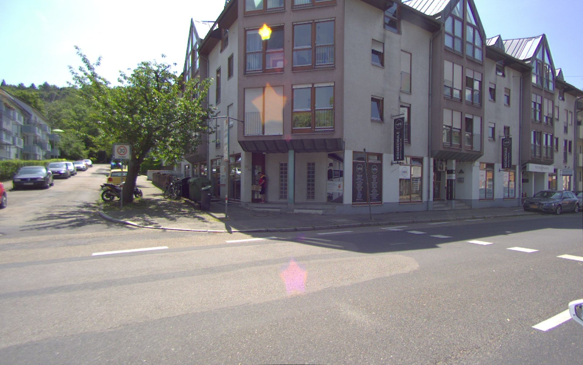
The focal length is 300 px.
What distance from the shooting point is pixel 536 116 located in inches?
996

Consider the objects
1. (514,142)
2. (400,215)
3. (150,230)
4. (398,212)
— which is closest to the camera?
(150,230)

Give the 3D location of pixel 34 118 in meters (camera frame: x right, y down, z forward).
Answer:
(-42.88, -10.57, 49.50)

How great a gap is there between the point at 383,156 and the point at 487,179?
11.3 metres

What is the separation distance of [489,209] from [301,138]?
12.4m

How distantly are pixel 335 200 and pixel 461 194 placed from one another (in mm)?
11462

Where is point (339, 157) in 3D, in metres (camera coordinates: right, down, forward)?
(2.28, -1.29, 14.74)

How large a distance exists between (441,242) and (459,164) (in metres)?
15.7

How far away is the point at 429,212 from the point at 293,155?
7643 mm

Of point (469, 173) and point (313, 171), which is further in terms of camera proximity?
point (469, 173)

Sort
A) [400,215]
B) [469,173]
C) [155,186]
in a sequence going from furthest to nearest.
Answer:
[155,186]
[469,173]
[400,215]

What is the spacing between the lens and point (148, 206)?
13.3 metres

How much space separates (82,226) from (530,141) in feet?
101

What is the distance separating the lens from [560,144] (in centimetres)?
2988

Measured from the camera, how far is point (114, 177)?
19.0 m

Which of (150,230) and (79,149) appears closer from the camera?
(150,230)

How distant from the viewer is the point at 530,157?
2465 centimetres

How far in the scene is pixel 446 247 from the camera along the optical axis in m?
7.23

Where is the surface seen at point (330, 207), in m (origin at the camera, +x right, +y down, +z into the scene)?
(1.76, 1.04, 14.18)

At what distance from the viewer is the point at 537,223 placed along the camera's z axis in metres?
12.0

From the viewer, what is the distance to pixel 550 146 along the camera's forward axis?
2813cm

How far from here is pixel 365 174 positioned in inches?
509

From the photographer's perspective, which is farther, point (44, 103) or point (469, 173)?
point (44, 103)
